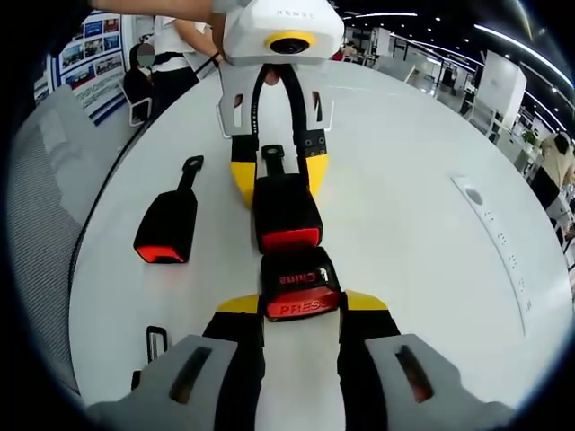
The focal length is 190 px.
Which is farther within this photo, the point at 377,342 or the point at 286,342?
the point at 286,342

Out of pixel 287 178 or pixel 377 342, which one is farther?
pixel 287 178

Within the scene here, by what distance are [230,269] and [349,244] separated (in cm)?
10.0

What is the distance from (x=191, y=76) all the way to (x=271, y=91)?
698mm

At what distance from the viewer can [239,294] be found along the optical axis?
0.420 ft

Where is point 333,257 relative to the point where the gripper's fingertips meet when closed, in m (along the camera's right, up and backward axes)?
(0.028, 0.026, -0.024)

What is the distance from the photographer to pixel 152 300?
0.380 feet

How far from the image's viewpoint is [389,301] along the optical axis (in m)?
0.12

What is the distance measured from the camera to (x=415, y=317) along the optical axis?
113 millimetres

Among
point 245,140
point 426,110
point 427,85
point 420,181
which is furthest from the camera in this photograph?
point 427,85

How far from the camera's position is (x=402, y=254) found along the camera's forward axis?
0.15m

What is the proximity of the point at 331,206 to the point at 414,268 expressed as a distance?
10.0 centimetres

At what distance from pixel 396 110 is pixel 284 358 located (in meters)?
0.54

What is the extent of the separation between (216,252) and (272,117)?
10.77 inches

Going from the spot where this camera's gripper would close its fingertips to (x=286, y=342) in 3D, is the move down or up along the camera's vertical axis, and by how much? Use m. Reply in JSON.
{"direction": "down", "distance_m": 0.025}

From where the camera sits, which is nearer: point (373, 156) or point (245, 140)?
point (245, 140)

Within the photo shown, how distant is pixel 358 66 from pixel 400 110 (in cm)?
88.3

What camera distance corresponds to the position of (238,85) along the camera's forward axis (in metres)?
0.12

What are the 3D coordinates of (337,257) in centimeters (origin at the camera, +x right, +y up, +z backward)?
(3.5, -3.5, -15.0)

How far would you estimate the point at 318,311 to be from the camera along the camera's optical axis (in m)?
0.11

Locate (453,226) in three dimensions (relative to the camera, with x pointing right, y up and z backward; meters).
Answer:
(0.191, -0.016, -0.170)

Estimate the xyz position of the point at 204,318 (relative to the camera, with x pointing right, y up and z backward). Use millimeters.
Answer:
(-66, -77, -114)

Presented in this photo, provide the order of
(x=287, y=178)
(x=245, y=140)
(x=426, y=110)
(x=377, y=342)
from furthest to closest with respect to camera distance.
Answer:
(x=426, y=110) → (x=287, y=178) → (x=245, y=140) → (x=377, y=342)

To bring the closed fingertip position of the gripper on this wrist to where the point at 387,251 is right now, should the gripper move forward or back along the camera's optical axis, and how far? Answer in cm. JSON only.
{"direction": "forward", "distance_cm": 2.7}

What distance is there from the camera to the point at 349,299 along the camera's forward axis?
0.306 ft

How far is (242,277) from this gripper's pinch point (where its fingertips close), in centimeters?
4.7

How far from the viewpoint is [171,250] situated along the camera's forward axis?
0.12m
